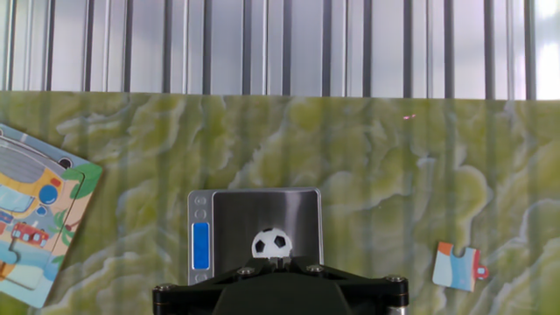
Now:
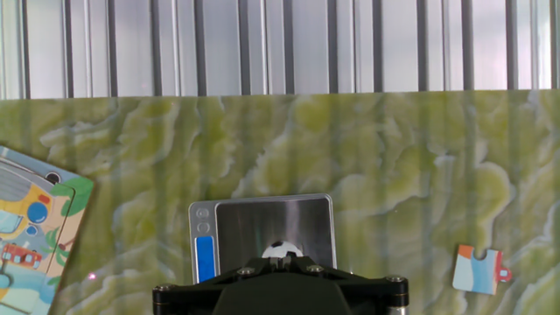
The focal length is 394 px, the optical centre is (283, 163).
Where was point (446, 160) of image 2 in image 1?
[428, 162]
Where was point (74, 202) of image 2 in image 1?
[83, 186]
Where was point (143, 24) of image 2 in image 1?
[157, 29]
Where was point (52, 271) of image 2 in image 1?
[57, 250]
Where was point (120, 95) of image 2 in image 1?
[132, 91]
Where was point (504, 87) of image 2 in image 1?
[482, 97]
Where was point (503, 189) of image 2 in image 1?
[481, 191]
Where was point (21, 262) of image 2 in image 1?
[29, 241]
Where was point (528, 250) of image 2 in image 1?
[505, 250]
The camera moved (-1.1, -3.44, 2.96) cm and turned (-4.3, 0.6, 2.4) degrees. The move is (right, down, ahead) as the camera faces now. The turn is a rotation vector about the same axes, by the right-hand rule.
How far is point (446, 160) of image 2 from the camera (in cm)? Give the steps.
In image 1: (428, 162)
Lens distortion: small
Without the rotation = (428, 162) rotated by (4.3, -0.6, -2.4) degrees = (423, 126)
Disparity in y = 126 - 160 = -34 px
Pixels from centre = 126 - 163 = -37 px
Depth = (focal length · move down - pixels from centre · move ahead) / disparity = (394 · (-3.44) - (-37) · 2.96) / (-34) = (-1355.36 - (-109.52)) / (-34) = -1245.84 / (-34) = 36.6 cm
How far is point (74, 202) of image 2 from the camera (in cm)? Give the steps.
In image 1: (83, 186)
Lens distortion: small
Without the rotation = (83, 186) rotated by (4.3, -0.6, -2.4) degrees = (79, 165)
Disparity in y = 165 - 202 = -37 px
Pixels from centre = 165 - 163 = 2 px
Depth = (focal length · move down - pixels from centre · move ahead) / disparity = (394 · (-3.44) - 2 · 2.96) / (-37) = (-1355.36 - 5.92) / (-37) = -1361.28 / (-37) = 36.8 cm
